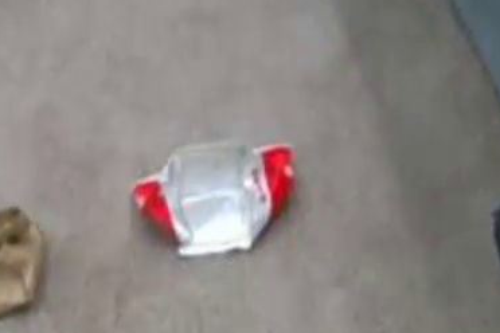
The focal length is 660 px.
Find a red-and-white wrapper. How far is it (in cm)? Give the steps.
Pixel: (215, 198)
Edges: (137, 207), (293, 189)
Apparent span = √((293 − 137)² + (207 − 189)²) = 157 px
True span ≈ 15.2 cm
Depth = focal length × true span / apparent span = 660 × 15.2 / 157 = 63.9 cm
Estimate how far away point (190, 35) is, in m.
0.861
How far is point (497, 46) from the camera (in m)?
0.658
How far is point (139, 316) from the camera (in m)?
0.588
